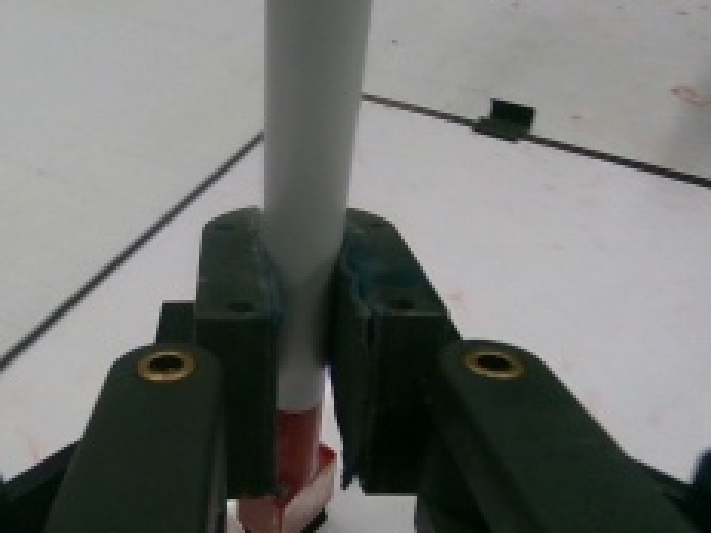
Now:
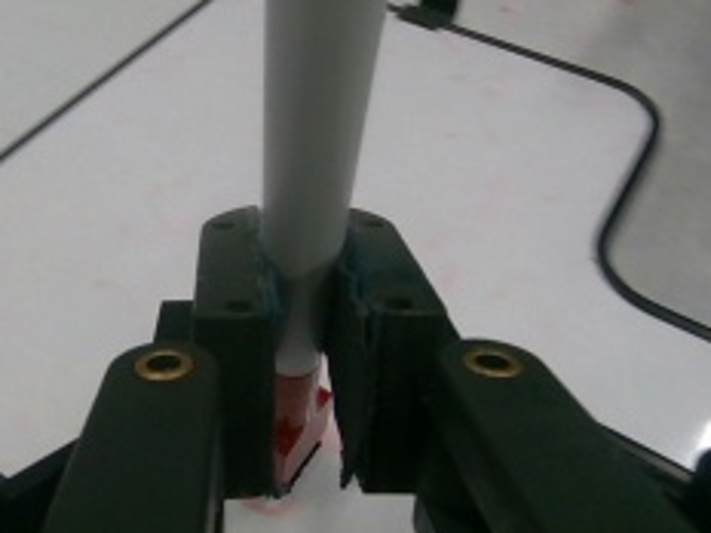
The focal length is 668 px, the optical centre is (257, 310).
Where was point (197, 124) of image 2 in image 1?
hidden
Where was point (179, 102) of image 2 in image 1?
hidden
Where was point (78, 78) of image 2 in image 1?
[155, 204]
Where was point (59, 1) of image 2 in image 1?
[127, 130]
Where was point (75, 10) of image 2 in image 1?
[143, 138]
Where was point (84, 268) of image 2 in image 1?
hidden
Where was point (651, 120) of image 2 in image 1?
out of view
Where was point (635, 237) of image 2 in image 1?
out of view
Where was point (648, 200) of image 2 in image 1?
out of view
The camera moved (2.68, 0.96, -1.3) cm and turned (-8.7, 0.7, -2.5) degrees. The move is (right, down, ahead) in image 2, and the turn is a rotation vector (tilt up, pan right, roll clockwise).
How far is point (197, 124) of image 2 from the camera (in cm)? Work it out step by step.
Match in image 1: hidden, so can't triangulate
Depth by eye ≈ 20.6 cm
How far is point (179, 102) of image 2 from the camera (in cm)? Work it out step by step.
Match in image 1: hidden, so can't triangulate
Depth by eye ≈ 21.3 cm
